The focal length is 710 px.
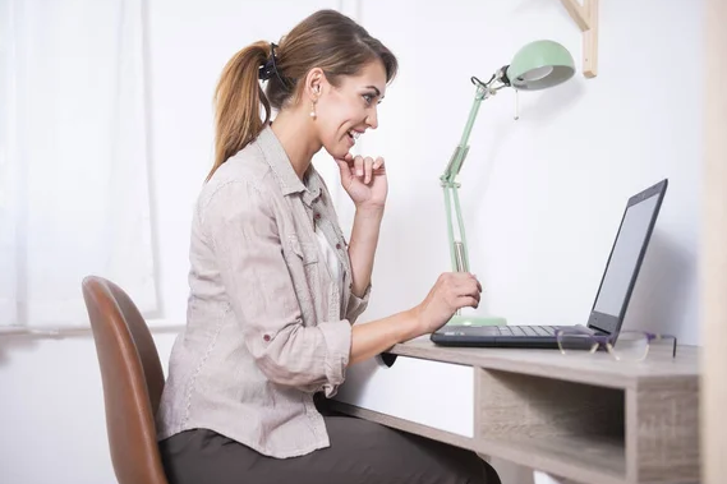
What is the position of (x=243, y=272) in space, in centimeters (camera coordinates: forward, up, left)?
(104, -5, 18)

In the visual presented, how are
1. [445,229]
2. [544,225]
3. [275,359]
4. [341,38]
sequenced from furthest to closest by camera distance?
[445,229] → [544,225] → [341,38] → [275,359]

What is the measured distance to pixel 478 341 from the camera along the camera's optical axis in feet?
3.37

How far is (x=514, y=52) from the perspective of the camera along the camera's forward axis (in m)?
1.79

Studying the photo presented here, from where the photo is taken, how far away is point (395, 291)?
2.20m

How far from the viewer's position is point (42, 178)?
1715 millimetres

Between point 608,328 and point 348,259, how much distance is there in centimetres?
49

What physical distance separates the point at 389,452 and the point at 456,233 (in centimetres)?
96

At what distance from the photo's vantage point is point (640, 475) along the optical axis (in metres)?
0.72

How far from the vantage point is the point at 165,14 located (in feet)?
6.29

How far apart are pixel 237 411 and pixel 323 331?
18cm

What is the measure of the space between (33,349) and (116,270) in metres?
0.28

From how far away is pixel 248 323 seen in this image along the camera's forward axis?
1.04m

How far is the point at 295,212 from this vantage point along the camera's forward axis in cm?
123

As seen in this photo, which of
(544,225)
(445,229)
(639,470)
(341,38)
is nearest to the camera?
(639,470)

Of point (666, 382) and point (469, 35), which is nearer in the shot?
point (666, 382)

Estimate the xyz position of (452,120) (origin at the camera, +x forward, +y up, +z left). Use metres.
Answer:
(2.02, 0.35, -0.25)

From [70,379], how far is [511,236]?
1173 millimetres

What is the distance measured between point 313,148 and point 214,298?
0.40 m

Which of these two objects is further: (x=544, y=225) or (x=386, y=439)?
(x=544, y=225)

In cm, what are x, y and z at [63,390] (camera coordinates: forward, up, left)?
(178, -37, 76)

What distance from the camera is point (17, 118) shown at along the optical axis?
66.3 inches
